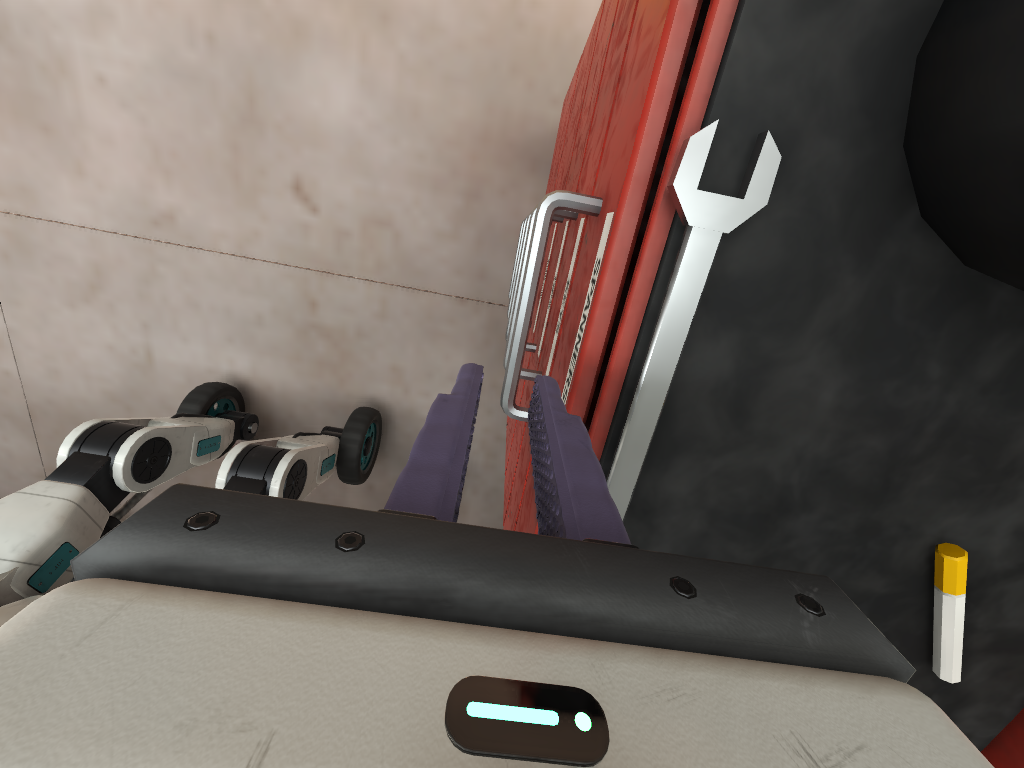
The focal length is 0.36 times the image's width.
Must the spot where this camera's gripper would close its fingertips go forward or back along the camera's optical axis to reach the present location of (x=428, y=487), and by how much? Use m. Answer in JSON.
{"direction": "back", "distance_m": 0.107}

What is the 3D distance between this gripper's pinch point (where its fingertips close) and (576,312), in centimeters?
10.9

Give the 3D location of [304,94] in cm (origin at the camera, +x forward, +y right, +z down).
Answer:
(89.9, -46.3, -64.7)

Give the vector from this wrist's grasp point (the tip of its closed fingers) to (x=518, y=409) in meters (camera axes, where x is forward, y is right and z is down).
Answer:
(0.112, 0.008, 0.017)

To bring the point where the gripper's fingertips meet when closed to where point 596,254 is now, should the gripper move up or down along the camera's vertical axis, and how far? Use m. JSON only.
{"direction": "up", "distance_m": 0.086}

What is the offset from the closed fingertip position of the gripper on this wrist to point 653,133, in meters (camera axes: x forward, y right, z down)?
(-0.001, 0.076, -0.133)

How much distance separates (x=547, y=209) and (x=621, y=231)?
0.064 metres

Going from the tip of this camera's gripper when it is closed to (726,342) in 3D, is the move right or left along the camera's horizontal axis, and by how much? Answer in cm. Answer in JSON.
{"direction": "right", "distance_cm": 12.5}

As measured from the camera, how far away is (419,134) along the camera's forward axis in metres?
0.926

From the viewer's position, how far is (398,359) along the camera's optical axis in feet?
3.666

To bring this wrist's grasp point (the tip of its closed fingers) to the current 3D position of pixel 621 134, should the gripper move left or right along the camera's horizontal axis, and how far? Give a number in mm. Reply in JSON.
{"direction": "right", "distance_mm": 70}

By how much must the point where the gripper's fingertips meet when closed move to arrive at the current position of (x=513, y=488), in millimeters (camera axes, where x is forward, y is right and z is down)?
(289, 5, 125)

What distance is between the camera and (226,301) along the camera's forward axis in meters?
1.062

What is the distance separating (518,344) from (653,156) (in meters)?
0.144

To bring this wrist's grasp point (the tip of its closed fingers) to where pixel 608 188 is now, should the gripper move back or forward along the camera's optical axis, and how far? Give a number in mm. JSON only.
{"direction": "forward", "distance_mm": 46}

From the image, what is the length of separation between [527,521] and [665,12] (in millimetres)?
339

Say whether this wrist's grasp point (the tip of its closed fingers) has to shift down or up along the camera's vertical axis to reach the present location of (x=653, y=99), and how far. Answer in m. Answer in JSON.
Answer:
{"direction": "up", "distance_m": 0.147}

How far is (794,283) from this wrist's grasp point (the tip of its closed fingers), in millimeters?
166

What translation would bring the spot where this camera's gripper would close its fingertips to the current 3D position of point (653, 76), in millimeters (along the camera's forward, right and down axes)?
(-8, 73, -157)

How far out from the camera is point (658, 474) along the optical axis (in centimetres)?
26.0
